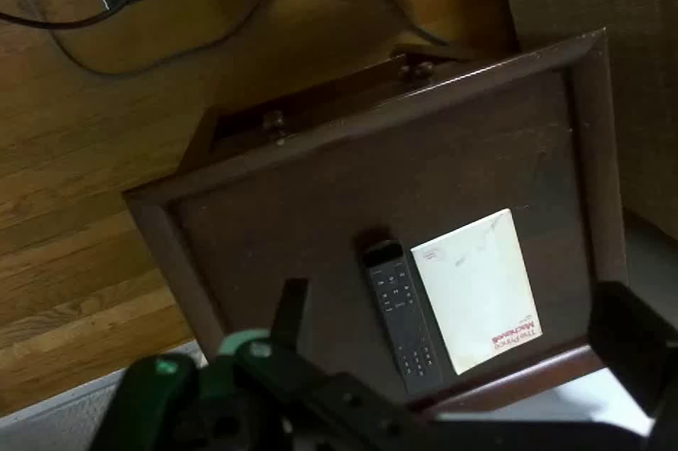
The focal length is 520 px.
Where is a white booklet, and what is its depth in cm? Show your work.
Position in the image: (471, 268)
Endpoints: (433, 309), (526, 275)
Span in the image = √((526 - 433)² + (309 - 275)²) = 99 px
Actual span ≈ 12.2 cm
Depth = focal length · actual span / span in the image = 520 · 12.2 / 99 = 64.1 cm
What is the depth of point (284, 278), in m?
0.59
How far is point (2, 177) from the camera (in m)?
1.12
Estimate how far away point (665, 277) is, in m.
0.94
